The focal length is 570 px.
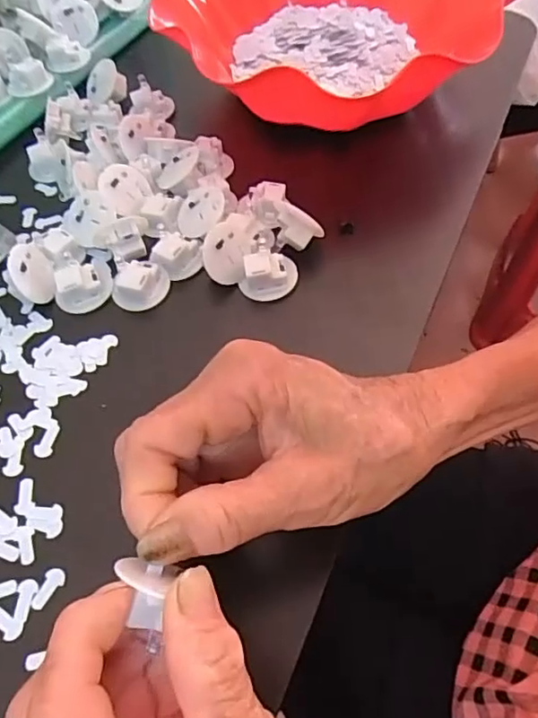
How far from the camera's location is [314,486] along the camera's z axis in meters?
0.186

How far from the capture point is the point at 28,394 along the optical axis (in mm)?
289

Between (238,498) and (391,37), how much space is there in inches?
15.30

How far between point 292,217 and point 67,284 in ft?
0.418

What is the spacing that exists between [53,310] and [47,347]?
0.98 inches

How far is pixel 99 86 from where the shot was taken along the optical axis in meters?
0.422

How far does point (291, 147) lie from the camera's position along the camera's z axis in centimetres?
38.4

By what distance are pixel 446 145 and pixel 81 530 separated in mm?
326

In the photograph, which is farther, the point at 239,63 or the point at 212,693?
the point at 239,63

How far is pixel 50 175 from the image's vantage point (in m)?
0.381

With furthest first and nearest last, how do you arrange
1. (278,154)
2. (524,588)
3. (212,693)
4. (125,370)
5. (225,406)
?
1. (278,154)
2. (524,588)
3. (125,370)
4. (225,406)
5. (212,693)

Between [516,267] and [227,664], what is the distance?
3.439 feet

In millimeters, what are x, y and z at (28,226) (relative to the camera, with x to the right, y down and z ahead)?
(-151, -83, 359)

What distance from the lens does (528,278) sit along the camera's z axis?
101.3 centimetres

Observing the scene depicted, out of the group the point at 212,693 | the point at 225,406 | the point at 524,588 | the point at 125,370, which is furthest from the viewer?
the point at 524,588

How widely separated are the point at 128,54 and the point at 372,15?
19.4cm

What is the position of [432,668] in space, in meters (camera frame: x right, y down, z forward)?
(0.134, 0.252, 0.468)

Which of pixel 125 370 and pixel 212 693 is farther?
pixel 125 370

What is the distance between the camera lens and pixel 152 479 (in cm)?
19.3

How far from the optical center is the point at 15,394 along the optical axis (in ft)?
0.950

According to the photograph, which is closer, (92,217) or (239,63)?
(92,217)

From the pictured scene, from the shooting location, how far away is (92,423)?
277 mm

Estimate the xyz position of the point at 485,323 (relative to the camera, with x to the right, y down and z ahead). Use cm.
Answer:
(44.3, -7.3, 117.2)
